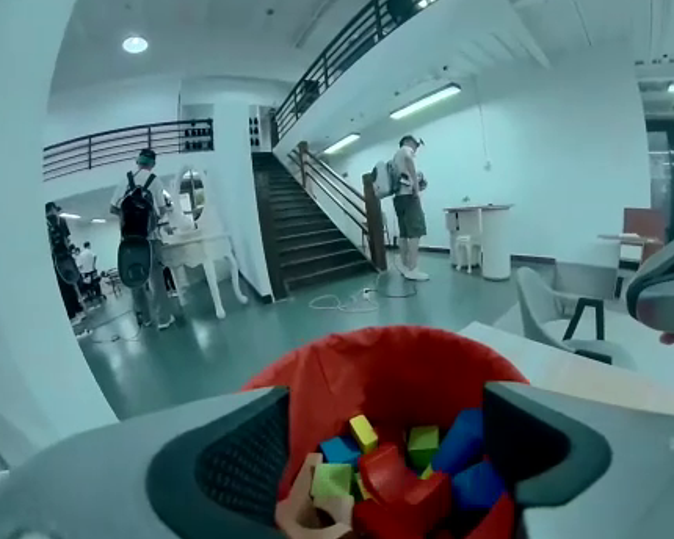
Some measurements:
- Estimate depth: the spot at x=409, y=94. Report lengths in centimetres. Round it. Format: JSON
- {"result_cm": 298}
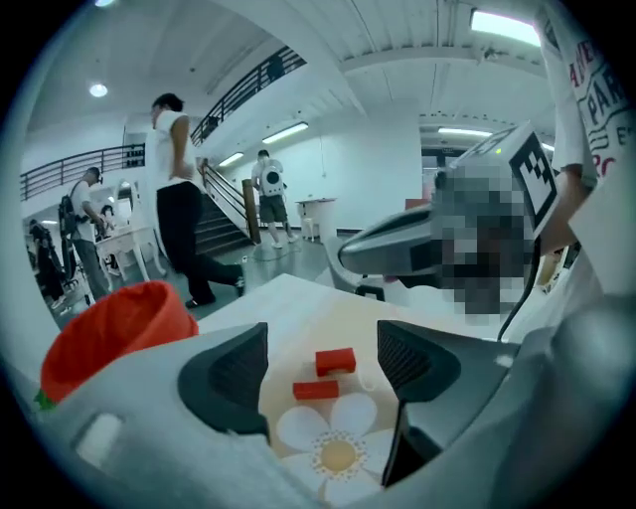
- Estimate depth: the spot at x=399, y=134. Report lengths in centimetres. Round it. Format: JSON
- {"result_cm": 212}
